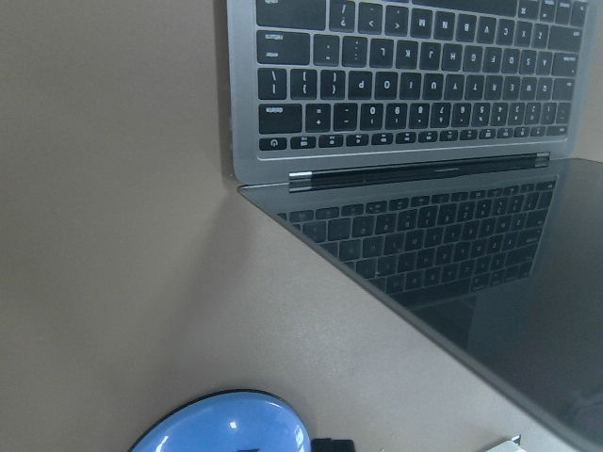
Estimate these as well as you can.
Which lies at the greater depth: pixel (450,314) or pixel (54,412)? pixel (54,412)
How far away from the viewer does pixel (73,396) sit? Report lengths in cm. 24.4 cm
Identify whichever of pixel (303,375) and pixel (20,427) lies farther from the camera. pixel (303,375)
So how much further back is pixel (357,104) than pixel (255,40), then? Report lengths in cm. 3.6 cm
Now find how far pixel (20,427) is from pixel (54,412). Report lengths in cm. 1.7 cm
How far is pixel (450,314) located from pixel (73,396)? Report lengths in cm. 22.1 cm
